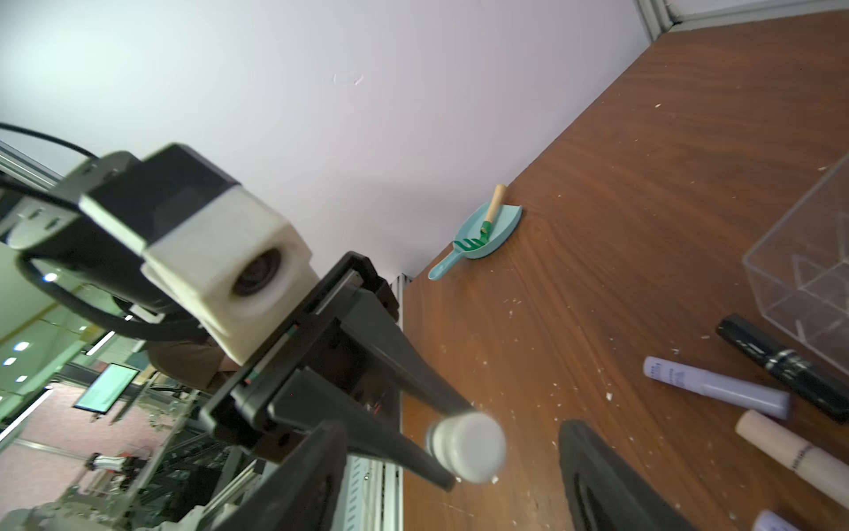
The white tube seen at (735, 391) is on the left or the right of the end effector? right
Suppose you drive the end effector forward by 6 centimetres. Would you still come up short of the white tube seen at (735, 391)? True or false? true
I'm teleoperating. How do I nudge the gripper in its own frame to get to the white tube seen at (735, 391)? right 20.9 centimetres, down 8.1 centimetres and forward 8.9 centimetres
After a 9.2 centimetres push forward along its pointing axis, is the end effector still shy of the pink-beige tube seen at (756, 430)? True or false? false
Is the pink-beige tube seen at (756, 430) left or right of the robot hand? right
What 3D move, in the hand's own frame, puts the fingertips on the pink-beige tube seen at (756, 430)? right 20.5 centimetres, down 8.7 centimetres and forward 6.5 centimetres
